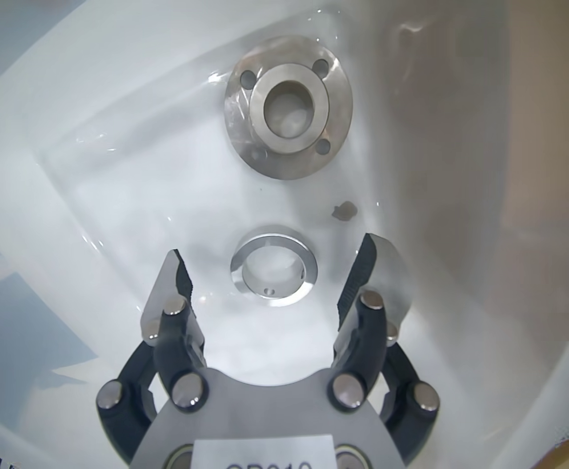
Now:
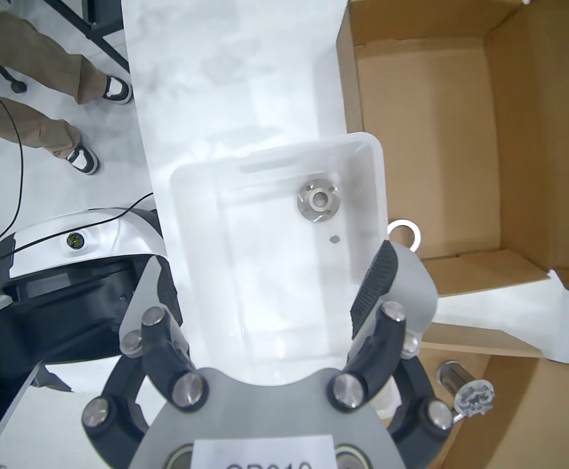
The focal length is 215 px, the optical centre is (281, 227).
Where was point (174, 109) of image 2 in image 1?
out of view
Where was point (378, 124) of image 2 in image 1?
out of view
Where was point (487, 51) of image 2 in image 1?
out of view
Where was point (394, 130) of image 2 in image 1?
out of view
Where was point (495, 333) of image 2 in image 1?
out of view
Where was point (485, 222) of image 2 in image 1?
out of view
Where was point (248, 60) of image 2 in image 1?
out of view
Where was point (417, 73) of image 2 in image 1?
out of view
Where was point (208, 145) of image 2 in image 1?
out of view
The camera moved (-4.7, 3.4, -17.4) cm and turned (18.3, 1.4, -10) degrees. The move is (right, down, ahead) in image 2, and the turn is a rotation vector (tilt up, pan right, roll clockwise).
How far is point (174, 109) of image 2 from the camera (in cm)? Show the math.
Same point in image 1: out of view, so can't triangulate
Estimated depth ≈ 27.5 cm
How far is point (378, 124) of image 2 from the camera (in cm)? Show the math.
Same point in image 1: out of view, so can't triangulate
Estimated depth ≈ 26.5 cm
